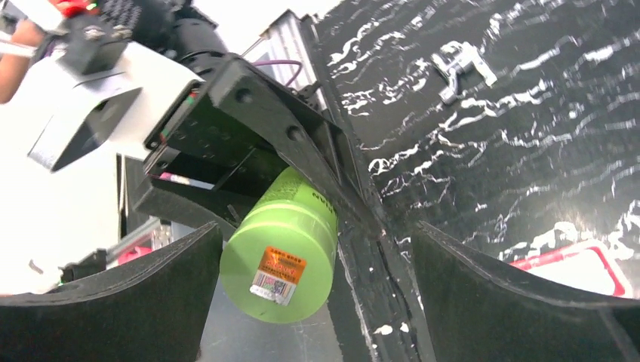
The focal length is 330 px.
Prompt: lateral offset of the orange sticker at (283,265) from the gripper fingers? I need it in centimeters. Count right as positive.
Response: -1.4

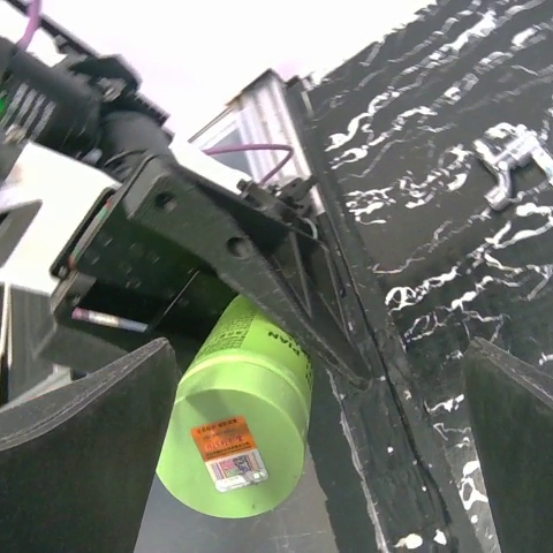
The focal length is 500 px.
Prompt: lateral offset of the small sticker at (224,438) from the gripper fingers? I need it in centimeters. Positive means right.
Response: -3.1

